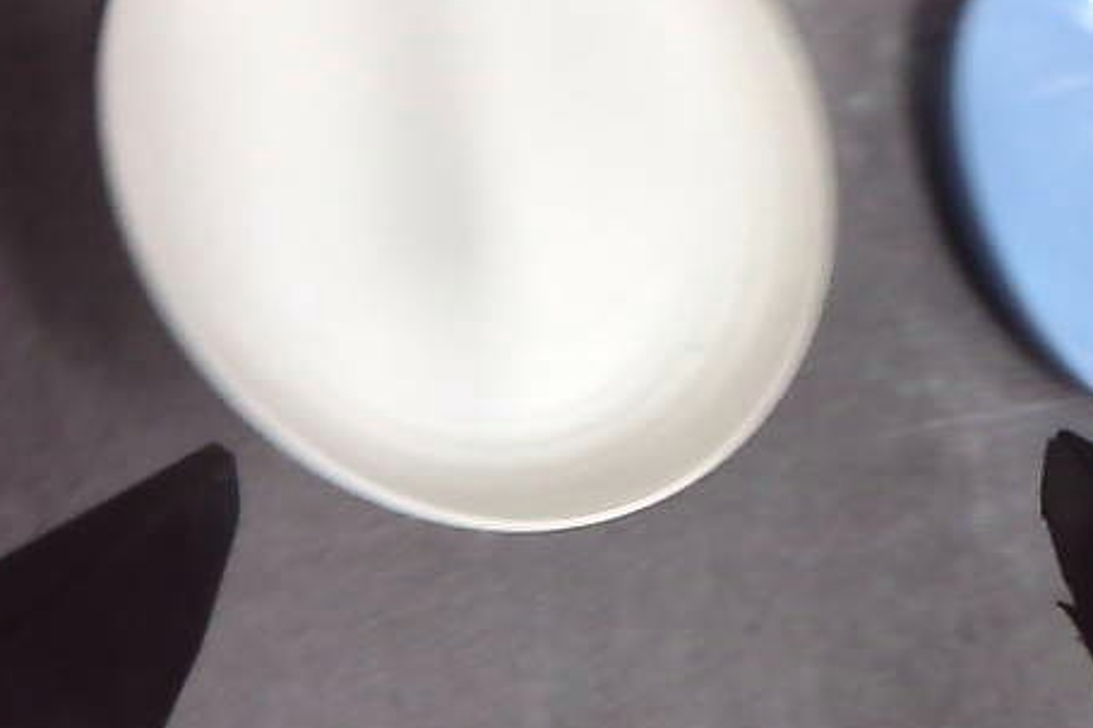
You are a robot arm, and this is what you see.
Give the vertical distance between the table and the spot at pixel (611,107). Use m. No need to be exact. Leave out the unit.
0.00

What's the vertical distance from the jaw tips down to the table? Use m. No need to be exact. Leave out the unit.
0.16

